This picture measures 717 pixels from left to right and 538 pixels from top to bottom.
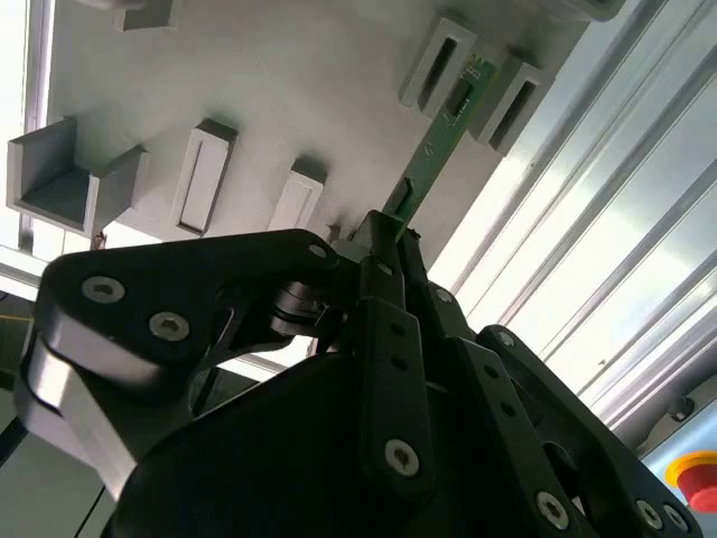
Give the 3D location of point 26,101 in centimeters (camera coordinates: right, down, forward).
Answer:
(-16.2, -8.1, 21.5)

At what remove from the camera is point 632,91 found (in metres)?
0.20

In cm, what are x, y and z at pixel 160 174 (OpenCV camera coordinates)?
(-9.9, -4.7, 22.4)

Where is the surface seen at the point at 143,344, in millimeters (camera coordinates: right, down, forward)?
(-32, 12, 66)

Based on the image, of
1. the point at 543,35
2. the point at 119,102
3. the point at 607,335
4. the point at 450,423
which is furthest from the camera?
the point at 607,335

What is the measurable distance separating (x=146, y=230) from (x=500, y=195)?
191 millimetres

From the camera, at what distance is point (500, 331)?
0.399ft

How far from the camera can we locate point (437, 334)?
108 mm

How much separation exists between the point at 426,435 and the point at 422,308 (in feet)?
0.18

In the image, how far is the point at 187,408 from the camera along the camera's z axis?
72mm

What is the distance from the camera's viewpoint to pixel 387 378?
76 millimetres

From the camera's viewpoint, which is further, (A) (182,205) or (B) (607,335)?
(B) (607,335)

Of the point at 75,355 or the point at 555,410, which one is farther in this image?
the point at 555,410

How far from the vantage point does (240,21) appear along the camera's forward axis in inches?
7.35

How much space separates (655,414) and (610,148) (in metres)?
0.20

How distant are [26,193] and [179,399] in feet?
0.60

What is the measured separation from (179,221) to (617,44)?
0.726 feet

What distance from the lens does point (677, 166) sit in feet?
0.72

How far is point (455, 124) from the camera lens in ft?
0.49

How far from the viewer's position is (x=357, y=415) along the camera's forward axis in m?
0.07

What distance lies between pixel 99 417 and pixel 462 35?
170mm

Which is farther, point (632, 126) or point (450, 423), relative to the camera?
point (632, 126)

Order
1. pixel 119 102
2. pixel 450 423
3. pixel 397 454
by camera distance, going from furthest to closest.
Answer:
pixel 119 102 → pixel 450 423 → pixel 397 454
